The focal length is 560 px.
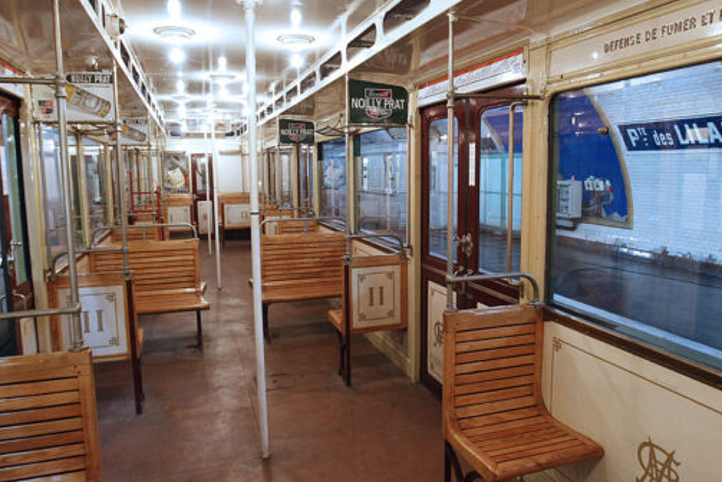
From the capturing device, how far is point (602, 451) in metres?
2.78

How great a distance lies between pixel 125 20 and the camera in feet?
14.2

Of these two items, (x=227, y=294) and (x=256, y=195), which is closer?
(x=256, y=195)

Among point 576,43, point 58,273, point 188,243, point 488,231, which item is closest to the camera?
point 576,43

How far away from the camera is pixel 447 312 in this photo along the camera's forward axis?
296 centimetres

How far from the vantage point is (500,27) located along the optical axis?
312cm

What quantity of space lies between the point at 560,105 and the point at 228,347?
4418 mm

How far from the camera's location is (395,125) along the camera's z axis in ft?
15.4

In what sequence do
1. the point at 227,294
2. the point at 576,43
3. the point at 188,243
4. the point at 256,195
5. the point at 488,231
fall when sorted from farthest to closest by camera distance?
the point at 227,294 → the point at 188,243 → the point at 488,231 → the point at 256,195 → the point at 576,43

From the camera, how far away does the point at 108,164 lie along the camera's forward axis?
21.7 feet

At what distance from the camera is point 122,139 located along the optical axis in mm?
8280

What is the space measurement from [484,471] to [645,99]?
1904 millimetres

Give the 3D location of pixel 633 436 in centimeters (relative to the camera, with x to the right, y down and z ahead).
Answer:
(130, 93, 261)

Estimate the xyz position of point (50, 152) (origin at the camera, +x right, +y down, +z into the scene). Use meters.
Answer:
(-2.84, -0.81, 5.18)

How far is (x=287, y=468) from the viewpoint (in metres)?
3.62

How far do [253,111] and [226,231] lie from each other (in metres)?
11.7

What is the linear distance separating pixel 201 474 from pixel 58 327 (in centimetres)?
188

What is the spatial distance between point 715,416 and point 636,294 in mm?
698

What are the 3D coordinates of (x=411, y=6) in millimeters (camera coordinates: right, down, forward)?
(317, -1471, 3463)

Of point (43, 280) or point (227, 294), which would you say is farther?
point (227, 294)

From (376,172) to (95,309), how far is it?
3.71m

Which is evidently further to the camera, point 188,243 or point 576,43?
point 188,243

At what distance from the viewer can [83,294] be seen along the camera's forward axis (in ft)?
14.7
